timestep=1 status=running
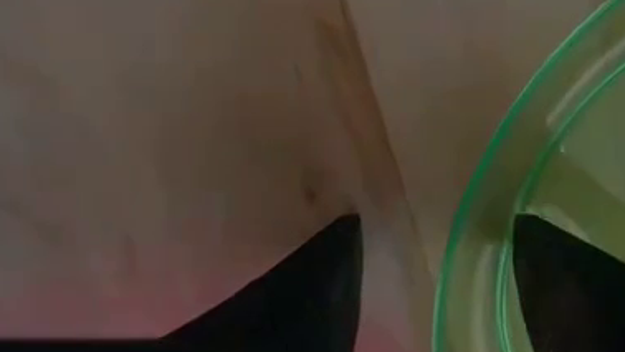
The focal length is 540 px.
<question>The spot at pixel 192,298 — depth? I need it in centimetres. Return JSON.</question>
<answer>{"answer_cm": 11.1}</answer>
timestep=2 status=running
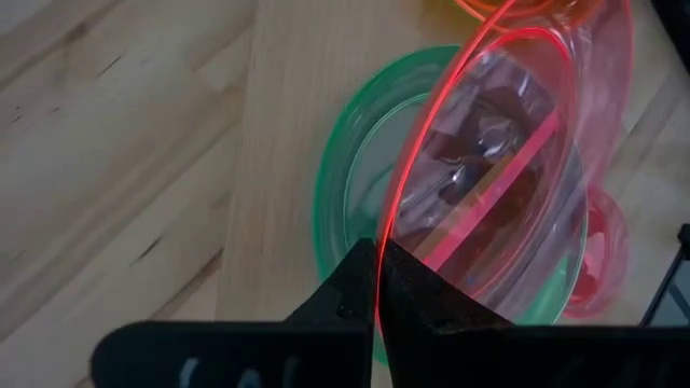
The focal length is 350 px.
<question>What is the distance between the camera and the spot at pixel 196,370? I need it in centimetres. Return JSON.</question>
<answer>{"answer_cm": 3.5}</answer>
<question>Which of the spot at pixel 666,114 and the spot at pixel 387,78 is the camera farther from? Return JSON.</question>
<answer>{"answer": "spot at pixel 666,114"}</answer>
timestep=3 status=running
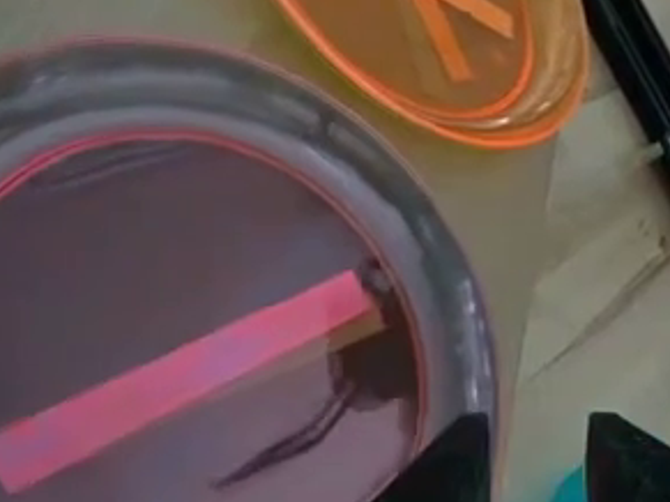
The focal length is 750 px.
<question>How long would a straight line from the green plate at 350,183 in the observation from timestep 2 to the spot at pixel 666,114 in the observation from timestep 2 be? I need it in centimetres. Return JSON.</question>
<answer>{"answer_cm": 57.6}</answer>
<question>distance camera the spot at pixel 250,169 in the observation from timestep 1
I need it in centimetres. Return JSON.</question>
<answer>{"answer_cm": 10.3}</answer>
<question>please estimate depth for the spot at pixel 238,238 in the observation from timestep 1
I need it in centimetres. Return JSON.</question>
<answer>{"answer_cm": 10.8}</answer>
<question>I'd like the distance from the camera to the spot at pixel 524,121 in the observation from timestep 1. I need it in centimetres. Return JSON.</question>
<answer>{"answer_cm": 10.2}</answer>
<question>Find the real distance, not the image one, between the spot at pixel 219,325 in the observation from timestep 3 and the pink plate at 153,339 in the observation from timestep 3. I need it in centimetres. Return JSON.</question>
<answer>{"answer_cm": 1.6}</answer>
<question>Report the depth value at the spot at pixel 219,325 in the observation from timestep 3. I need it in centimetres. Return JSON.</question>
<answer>{"answer_cm": 18.8}</answer>
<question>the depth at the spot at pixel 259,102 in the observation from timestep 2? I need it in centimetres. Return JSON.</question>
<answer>{"answer_cm": 13.6}</answer>
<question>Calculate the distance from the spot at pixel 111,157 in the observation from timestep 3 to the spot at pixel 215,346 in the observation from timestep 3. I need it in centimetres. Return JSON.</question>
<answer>{"answer_cm": 5.0}</answer>
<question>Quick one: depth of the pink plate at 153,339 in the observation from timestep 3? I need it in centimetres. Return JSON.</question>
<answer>{"answer_cm": 17.9}</answer>
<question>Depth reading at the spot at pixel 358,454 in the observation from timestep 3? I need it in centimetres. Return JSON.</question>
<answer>{"answer_cm": 19.3}</answer>
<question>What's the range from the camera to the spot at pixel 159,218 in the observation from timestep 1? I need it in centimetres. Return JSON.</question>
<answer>{"answer_cm": 10.6}</answer>
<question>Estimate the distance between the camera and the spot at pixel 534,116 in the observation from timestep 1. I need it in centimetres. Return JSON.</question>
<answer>{"answer_cm": 10.2}</answer>
